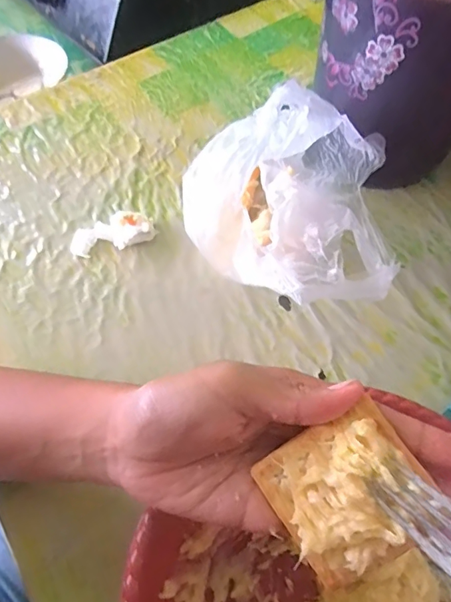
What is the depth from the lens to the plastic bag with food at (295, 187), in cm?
34.2
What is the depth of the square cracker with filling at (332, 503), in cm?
19.6
